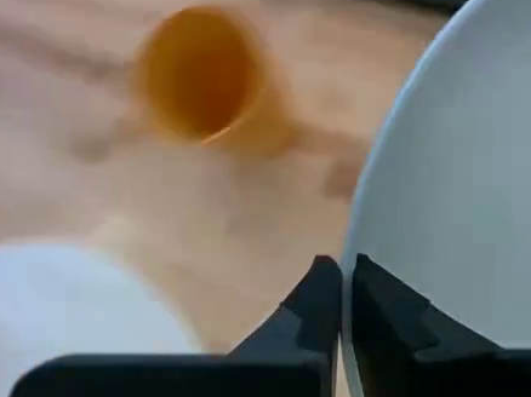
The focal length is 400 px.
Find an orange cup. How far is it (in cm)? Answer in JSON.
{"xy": [209, 98], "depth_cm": 26.7}
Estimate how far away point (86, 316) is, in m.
0.330
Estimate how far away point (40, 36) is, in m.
0.366
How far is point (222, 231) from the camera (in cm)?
31.0
